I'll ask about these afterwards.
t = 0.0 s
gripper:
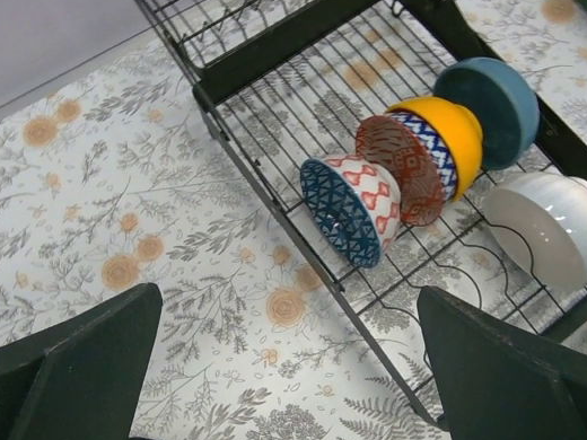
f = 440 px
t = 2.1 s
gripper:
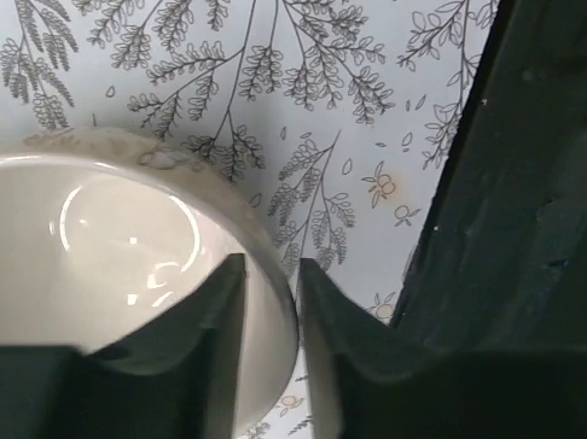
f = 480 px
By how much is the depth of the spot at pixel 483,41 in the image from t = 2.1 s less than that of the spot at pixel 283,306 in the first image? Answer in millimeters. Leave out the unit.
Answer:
303
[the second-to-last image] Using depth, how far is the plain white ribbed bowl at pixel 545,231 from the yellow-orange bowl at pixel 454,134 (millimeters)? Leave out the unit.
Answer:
114
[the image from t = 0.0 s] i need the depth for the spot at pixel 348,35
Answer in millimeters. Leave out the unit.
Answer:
551
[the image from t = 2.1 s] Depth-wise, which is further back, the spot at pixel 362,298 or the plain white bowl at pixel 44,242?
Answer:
spot at pixel 362,298
